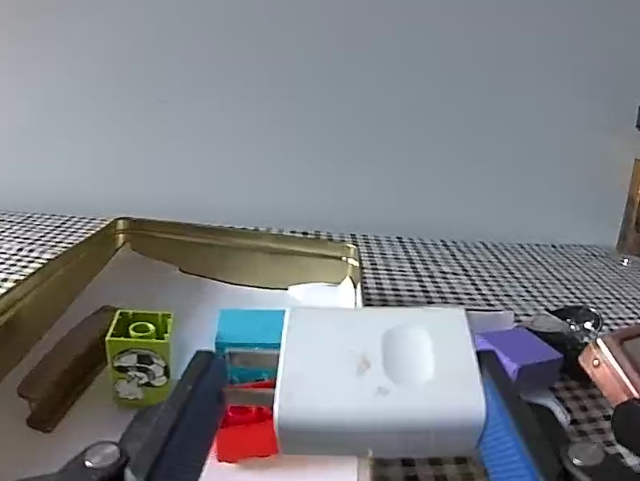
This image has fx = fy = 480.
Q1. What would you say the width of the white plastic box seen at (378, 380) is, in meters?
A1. 0.046 meters

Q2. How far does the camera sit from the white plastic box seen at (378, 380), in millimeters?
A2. 104 millimeters

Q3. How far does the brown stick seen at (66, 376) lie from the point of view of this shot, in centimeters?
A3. 20.1 centimeters

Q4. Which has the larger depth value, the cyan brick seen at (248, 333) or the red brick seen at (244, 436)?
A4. The cyan brick

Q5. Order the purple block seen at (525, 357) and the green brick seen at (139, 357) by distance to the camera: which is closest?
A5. The green brick

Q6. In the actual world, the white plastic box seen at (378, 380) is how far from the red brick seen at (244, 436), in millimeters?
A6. 111 millimeters

